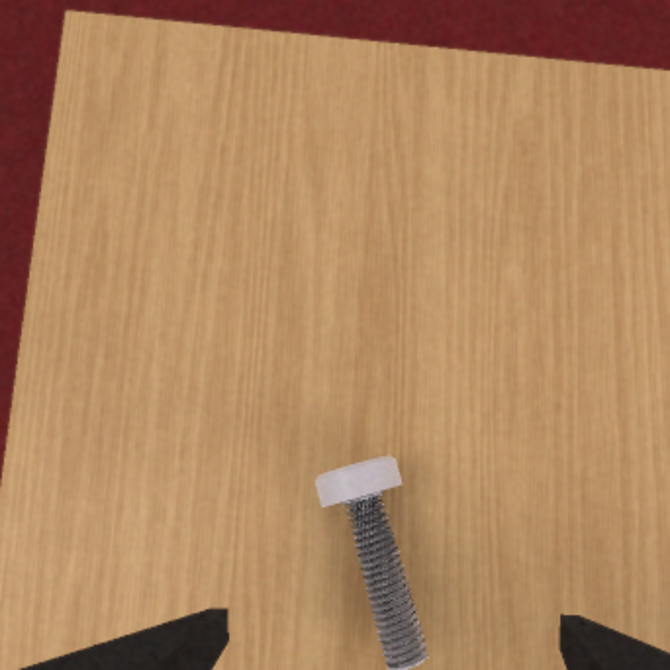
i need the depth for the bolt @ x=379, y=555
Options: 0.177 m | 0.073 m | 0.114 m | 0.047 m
0.177 m
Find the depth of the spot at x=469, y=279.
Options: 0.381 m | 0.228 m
0.228 m
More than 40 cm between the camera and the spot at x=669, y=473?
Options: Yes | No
No
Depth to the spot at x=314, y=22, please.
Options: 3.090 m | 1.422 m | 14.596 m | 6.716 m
1.422 m
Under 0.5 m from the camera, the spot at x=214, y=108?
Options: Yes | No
Yes
